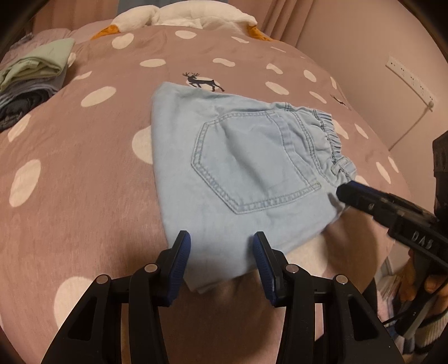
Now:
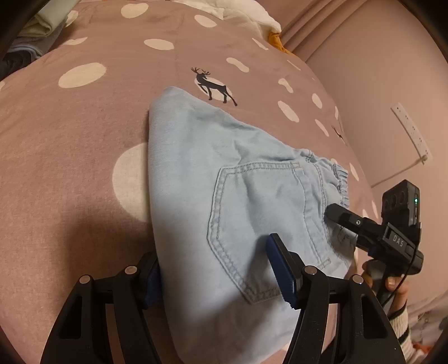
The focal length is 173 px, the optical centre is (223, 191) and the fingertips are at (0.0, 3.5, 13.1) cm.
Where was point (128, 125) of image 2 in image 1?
[139, 118]
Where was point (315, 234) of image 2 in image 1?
[299, 162]
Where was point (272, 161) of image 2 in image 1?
[245, 111]
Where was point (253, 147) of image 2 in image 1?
[228, 106]
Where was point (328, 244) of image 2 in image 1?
[317, 172]
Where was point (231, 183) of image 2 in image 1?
[212, 129]
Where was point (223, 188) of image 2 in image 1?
[205, 133]
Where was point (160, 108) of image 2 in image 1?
[155, 97]
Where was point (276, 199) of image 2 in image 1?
[249, 134]
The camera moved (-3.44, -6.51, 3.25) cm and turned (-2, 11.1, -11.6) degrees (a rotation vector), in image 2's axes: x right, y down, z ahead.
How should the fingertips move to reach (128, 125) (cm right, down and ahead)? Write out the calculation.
In image 1: (139, 118)
Lens distortion: too large to triangulate
Estimated depth ~ 13.2 cm
Right of the camera ~ -8.6 cm
Down from the camera ~ -6.0 cm
Offset = (right, down, depth) - fingertips = (-8.6, -6.0, 13.2) - (0.0, 3.5, 13.1) = (-8.6, -9.5, 0.1) cm
Would the fingertips close on that exact spot? no
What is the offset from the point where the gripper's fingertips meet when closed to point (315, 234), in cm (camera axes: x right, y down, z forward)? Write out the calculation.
In image 1: (299, 162)
Lens distortion: too large to triangulate
Estimated depth ~ 14.2 cm
Right of the camera ~ 8.7 cm
Down from the camera ~ 4.0 cm
Offset = (right, down, depth) - fingertips = (8.7, 4.0, 14.2) - (0.0, 3.5, 13.1) = (8.7, 0.5, 1.1) cm
Would the fingertips close on that exact spot? no
